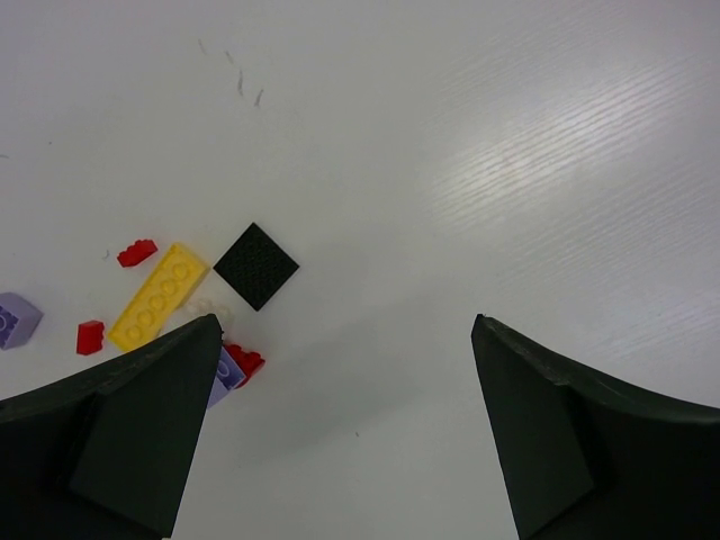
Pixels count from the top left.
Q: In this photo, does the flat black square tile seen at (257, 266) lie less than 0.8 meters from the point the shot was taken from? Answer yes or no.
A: yes
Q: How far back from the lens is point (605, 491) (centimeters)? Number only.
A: 6.9
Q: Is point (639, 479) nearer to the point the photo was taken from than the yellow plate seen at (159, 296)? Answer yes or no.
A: yes
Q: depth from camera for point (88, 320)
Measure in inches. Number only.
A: 13.8
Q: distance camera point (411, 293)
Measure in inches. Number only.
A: 12.6
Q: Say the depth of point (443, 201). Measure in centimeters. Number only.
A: 31.0
